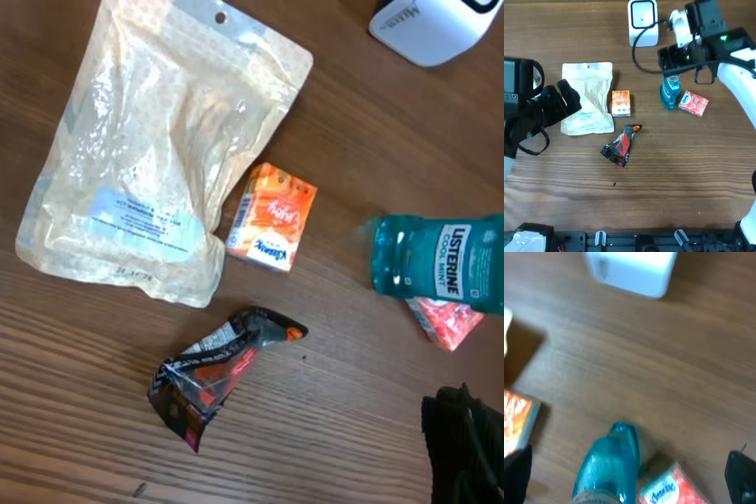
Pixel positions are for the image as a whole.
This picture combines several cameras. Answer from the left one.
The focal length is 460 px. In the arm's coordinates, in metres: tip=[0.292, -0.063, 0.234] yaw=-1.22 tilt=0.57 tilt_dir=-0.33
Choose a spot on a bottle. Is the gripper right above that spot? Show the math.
Bottle: pixel (455, 262)
Where the gripper would land: (71, 289)
Error right in the image ≈ 0.276 m
Error up in the image ≈ 0.023 m
Image right, in the arm's axes = (cos(yaw), sin(yaw)) = (cos(-1.22), sin(-1.22)) = (0.344, -0.939)
Image up, in the arm's axes = (-sin(yaw), cos(yaw)) = (0.939, 0.344)
Move = error right × image right + error up × image up = 0.276 × (0.344, -0.939) + 0.023 × (0.939, 0.344) = (0.117, -0.251) m
Target = tip + move = (0.292, -0.063) + (0.117, -0.251) = (0.409, -0.314) m
Distance to move = √(0.117² + (-0.251)²) = 0.277 m
Lined up (within 0.02 m)? 0.277 ≥ 0.02, so no
